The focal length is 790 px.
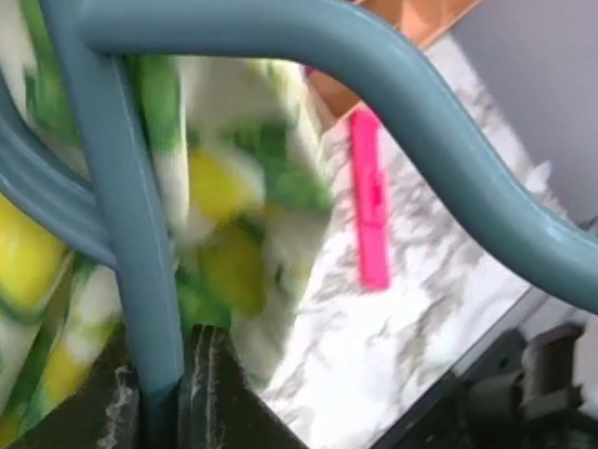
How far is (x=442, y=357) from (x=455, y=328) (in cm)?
3.2

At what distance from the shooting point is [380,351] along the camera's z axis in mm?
635

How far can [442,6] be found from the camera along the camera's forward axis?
75.6 cm

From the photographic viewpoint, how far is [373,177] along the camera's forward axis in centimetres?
68.4

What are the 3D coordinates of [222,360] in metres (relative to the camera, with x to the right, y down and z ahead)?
(-0.012, 0.021, 0.119)

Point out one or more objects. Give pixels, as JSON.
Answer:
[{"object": "tilted grey-blue plastic hanger", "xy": [309, 26]}]

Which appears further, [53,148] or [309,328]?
[309,328]

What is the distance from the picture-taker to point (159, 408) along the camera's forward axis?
9.8 cm

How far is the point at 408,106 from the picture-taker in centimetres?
7.5

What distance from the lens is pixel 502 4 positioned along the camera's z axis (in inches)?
32.76

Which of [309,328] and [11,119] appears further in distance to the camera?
[309,328]

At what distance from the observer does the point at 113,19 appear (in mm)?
78

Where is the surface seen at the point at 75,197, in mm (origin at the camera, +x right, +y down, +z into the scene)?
(-29, -4, 99)

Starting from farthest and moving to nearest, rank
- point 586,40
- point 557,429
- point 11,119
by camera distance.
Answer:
point 586,40 > point 557,429 > point 11,119

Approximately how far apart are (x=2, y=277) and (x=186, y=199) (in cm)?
3.5

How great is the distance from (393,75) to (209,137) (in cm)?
3.7

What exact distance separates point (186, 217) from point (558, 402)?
1.626ft

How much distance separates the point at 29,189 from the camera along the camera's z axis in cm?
9.8
